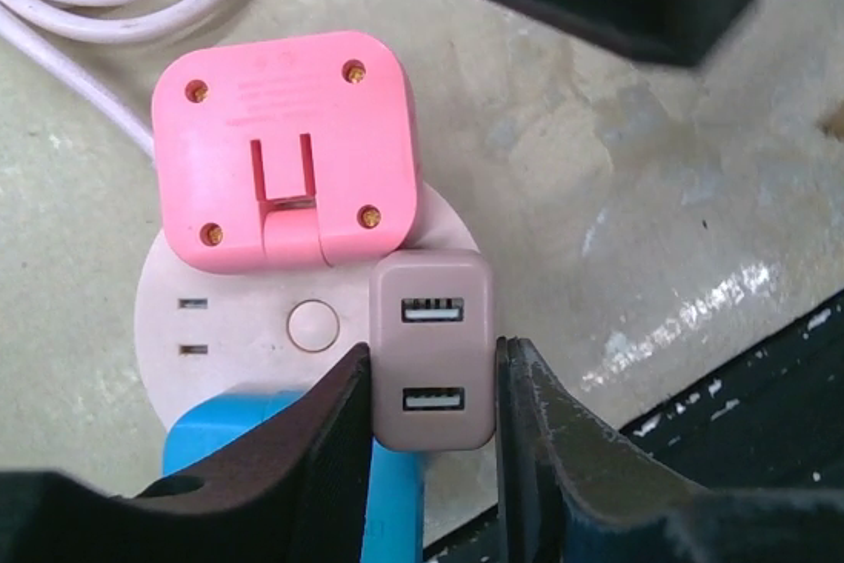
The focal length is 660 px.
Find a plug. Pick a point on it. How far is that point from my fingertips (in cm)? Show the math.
Where the fingertips would meet: pixel (446, 350), depth ≈ 14.8 cm
Plug: pixel (432, 285), depth ≈ 13.2 cm
Forward = object depth - fingertip depth = 13.2 - 14.8 = -1.6 cm
Right of the fingertips ≈ -0.2 cm
Down from the fingertips ≈ -1.5 cm
Distance = √(forward² + right² + down²) = √((-1.6)² + (-0.2)² + (-1.5)²) = 2.2 cm
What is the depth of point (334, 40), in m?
0.161
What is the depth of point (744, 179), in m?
0.224
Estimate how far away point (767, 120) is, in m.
0.226
